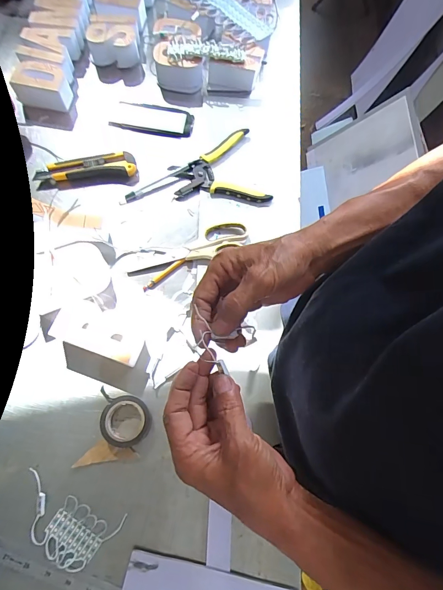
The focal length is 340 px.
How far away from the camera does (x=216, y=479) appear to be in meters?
0.262

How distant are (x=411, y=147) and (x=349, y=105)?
0.480 m

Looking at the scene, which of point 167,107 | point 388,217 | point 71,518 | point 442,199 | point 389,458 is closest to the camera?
point 389,458

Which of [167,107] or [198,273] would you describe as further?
[167,107]

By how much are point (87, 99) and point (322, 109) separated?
4.643 feet

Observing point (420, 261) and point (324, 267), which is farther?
point (324, 267)

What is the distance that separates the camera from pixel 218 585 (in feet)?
1.274

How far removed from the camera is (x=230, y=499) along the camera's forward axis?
10.28 inches

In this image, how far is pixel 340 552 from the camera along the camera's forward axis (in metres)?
0.251

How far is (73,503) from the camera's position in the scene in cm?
40.8

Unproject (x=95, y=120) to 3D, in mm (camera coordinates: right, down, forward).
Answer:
(-219, -303, 591)

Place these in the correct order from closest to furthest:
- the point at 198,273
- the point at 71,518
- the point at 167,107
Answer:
1. the point at 71,518
2. the point at 198,273
3. the point at 167,107

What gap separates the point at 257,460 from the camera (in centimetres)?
25.8

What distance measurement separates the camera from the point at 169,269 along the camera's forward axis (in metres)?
0.512

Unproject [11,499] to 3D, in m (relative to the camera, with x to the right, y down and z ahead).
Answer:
(-0.251, 0.245, 0.407)

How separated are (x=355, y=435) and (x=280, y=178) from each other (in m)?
0.431

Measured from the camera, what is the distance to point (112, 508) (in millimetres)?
408

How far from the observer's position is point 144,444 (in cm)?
43.5

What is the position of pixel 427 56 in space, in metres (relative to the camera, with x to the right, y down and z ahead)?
(0.791, -0.915, 1.305)

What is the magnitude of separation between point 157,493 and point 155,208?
40.6 centimetres

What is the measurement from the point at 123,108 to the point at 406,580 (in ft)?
2.298

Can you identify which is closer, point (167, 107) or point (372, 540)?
point (372, 540)

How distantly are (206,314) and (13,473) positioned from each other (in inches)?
12.84
